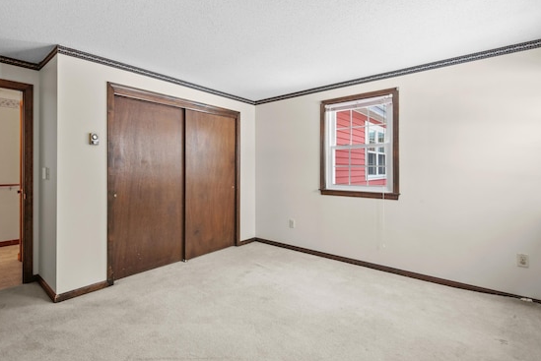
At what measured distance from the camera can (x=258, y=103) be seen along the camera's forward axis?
477 centimetres

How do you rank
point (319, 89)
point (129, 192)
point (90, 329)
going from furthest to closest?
point (319, 89) → point (129, 192) → point (90, 329)

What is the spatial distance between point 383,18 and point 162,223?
10.3 ft

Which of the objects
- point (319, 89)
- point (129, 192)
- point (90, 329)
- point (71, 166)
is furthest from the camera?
point (319, 89)

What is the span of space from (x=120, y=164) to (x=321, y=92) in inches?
108

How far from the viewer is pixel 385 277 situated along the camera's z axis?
3368mm

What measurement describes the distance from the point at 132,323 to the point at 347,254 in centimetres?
264

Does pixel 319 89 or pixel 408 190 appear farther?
pixel 319 89

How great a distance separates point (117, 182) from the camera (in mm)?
3078

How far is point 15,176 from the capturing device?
4.48m

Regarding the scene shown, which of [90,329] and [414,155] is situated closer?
[90,329]

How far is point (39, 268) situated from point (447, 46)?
4.71m

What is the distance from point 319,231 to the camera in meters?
4.13

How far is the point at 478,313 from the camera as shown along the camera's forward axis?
259cm

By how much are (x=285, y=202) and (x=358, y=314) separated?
2.20 m

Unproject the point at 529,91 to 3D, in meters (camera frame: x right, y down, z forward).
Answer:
(2.37, -0.82, 2.79)

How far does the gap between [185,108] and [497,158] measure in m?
3.49

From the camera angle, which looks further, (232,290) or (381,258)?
(381,258)

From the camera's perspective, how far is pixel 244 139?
15.3ft

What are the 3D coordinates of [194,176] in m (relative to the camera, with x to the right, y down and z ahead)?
(-1.06, -0.06, 3.96)

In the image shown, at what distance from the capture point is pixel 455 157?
313 centimetres

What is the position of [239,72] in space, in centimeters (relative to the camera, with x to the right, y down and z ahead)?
(-37, -128, 337)

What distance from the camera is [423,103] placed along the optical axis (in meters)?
3.29
